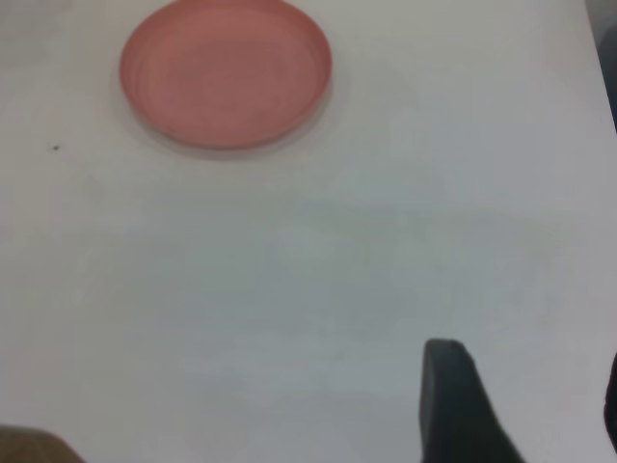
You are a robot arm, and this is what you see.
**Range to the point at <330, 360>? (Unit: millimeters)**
441

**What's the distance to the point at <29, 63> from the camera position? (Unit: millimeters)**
591

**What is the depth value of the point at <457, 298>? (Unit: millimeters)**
468

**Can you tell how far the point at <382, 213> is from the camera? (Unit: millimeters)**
507

